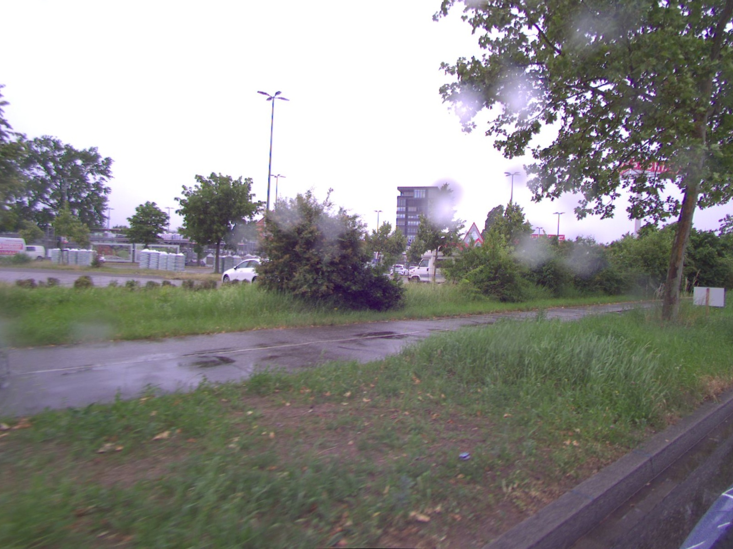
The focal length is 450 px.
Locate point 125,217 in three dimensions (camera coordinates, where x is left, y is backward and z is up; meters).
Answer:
(28.32, -53.59, 6.44)

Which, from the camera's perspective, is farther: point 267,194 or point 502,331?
point 267,194

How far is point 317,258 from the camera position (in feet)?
42.0

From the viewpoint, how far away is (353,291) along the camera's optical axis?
13466 millimetres

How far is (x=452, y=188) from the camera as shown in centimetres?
2772

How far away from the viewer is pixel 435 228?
27223mm

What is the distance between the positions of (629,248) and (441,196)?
11.2 metres

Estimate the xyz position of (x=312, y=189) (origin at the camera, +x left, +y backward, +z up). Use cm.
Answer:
(170, -1416, 255)

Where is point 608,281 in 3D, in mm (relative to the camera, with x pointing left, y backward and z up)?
(-13316, -24889, -357)

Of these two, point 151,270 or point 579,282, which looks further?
point 151,270

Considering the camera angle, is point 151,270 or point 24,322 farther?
point 151,270

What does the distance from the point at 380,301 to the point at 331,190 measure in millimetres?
3617

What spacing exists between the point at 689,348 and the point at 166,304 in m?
10.1

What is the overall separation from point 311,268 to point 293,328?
2.68 meters

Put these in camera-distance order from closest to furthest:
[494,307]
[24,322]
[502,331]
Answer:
[502,331]
[24,322]
[494,307]

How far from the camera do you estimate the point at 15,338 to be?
745cm

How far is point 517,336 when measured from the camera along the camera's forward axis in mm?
5824

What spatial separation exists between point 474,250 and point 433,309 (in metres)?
5.51

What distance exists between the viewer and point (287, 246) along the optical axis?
13302mm

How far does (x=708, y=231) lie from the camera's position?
108ft

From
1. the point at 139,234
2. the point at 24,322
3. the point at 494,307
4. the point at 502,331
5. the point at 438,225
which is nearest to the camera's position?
the point at 502,331

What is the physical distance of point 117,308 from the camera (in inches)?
424

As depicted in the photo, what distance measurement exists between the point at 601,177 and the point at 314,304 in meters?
8.43
